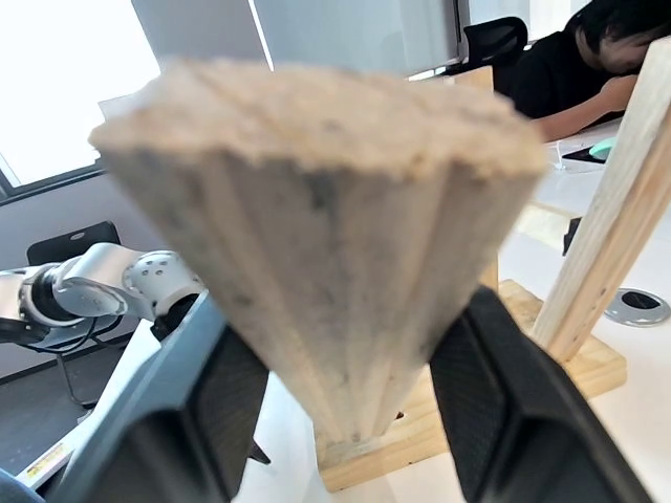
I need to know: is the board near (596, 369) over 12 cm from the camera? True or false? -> true
